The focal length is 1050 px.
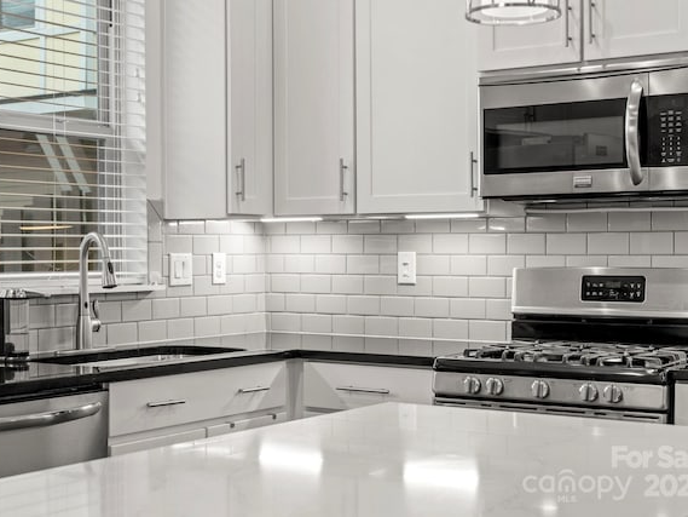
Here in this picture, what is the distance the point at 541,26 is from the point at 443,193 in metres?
0.67

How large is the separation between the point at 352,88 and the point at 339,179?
0.35m

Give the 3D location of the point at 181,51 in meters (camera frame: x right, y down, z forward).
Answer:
(-0.62, -0.79, 4.01)

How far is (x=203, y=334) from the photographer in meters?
4.28

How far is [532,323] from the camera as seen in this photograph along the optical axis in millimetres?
3889

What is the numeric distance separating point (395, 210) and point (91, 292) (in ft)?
3.76

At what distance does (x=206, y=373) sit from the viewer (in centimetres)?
342

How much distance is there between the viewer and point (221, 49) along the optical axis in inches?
155

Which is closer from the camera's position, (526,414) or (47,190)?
(526,414)

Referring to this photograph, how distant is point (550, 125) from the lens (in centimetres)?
359

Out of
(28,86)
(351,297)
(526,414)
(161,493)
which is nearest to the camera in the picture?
(161,493)

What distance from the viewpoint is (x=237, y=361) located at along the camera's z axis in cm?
353

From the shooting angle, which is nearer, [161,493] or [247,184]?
[161,493]

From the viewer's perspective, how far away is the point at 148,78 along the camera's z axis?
13.1 ft

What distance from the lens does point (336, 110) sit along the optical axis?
4024 mm

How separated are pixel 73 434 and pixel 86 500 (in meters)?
1.56

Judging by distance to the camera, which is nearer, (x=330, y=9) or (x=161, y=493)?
(x=161, y=493)

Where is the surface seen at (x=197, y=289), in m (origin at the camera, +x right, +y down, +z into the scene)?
(-0.60, 0.13, 4.27)

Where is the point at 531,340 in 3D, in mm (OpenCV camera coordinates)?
(694, 304, 3869)

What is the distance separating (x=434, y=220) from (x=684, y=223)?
981mm

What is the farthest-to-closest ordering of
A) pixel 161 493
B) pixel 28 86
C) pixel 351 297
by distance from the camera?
pixel 351 297 → pixel 28 86 → pixel 161 493

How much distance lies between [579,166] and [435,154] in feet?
1.78

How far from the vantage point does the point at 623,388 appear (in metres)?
3.07
